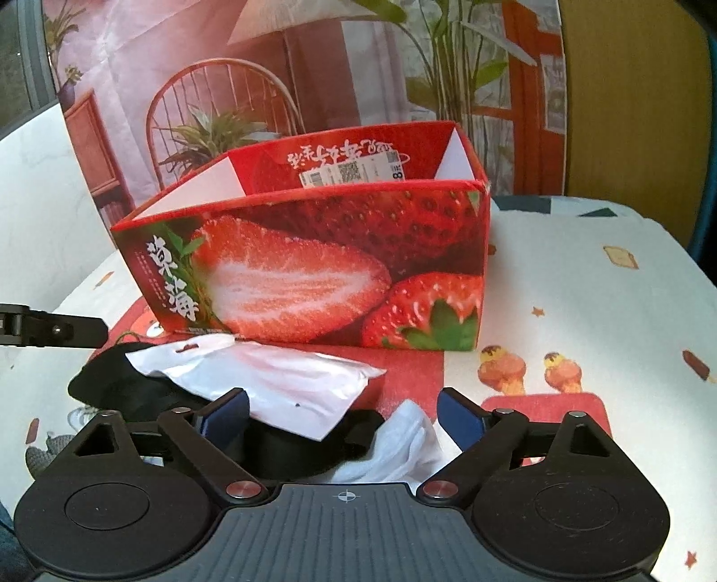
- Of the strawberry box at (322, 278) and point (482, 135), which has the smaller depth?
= strawberry box at (322, 278)
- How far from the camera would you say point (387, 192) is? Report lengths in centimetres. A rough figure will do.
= 17
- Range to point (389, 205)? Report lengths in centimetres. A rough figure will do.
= 18
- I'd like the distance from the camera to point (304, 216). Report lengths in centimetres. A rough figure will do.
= 19
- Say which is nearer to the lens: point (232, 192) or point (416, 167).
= point (416, 167)
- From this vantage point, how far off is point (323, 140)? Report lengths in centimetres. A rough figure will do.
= 37
